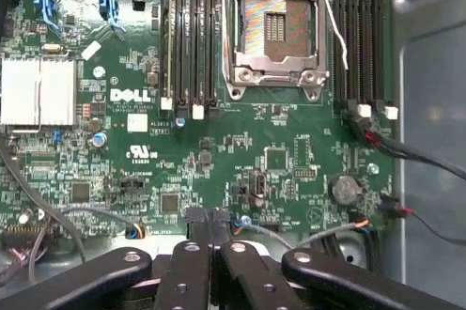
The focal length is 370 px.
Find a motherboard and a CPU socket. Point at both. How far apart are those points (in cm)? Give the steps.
Motherboard: at (196, 30), depth ~ 25.2 cm
CPU socket: at (273, 7), depth ~ 26.0 cm
Gap in the image plane ~ 5.8 cm
Depth gap = 26.0 - 25.2 = 0.8 cm
Total distance = sqrt(gap in the image plane**2 + depth gap**2) = sqrt(5.8**2 + 0.8**2) = 5.9 cm
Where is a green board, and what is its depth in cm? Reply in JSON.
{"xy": [284, 136], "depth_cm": 25.9}
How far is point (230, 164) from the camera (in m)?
0.254
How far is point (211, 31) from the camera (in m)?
0.252
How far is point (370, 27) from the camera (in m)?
0.270
